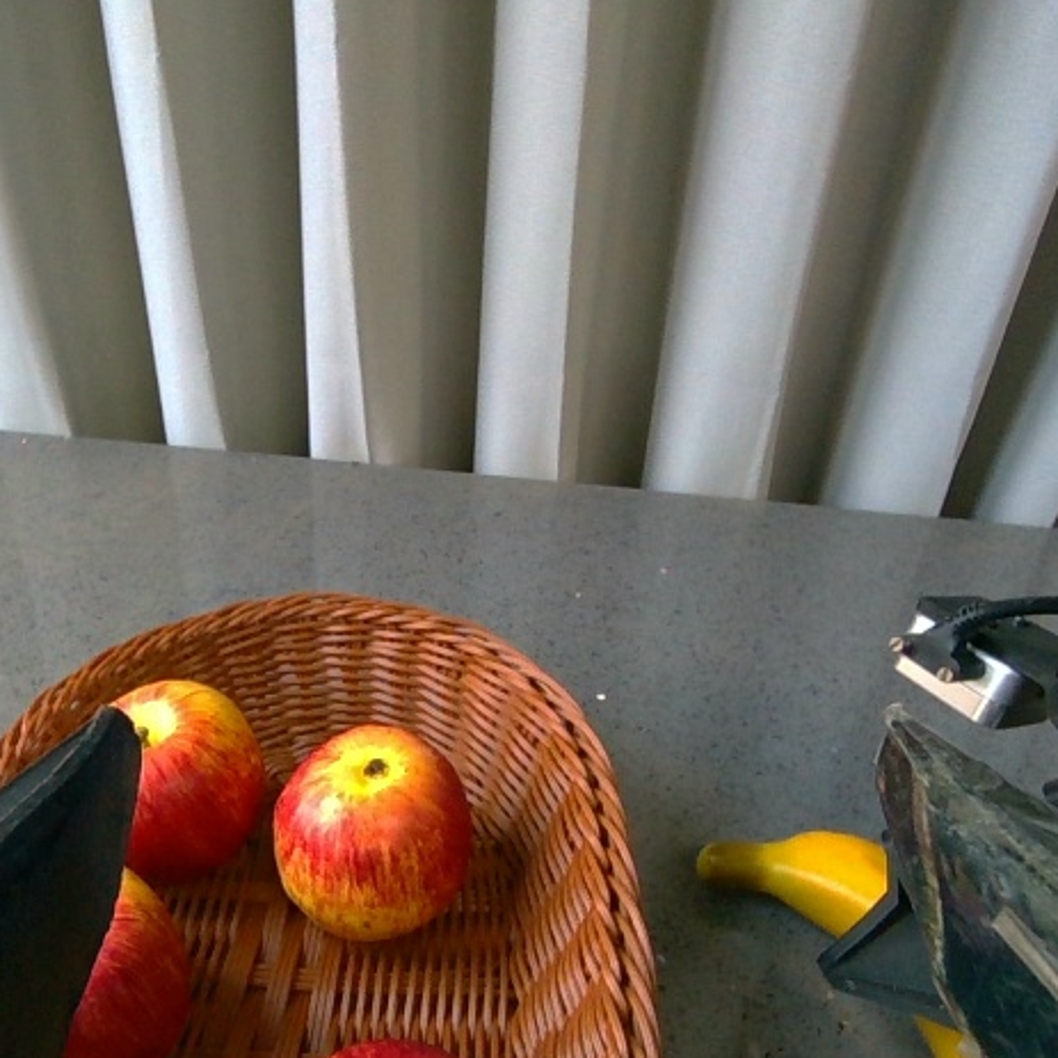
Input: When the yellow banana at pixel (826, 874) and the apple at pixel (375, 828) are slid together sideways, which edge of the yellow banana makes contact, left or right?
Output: left
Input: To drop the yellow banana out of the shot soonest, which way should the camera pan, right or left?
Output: left
